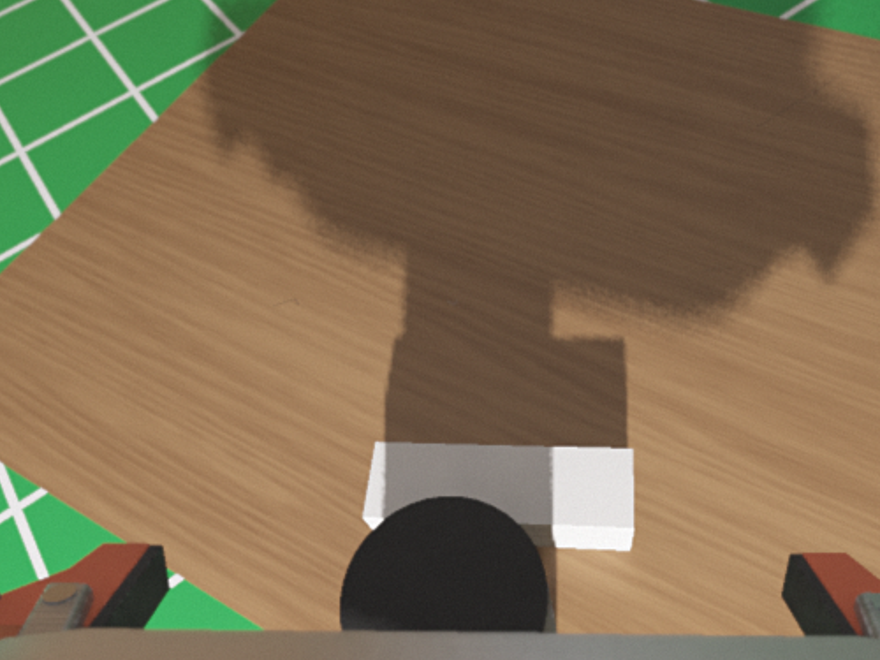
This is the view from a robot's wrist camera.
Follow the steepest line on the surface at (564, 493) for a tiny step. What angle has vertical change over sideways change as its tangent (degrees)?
about 0°
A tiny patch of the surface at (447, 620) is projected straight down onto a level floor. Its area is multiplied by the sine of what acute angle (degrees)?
about 90°
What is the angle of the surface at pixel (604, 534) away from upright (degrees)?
about 1°
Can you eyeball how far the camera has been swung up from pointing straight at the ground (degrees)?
about 35°
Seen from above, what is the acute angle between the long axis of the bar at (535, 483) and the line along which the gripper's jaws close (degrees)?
about 4°
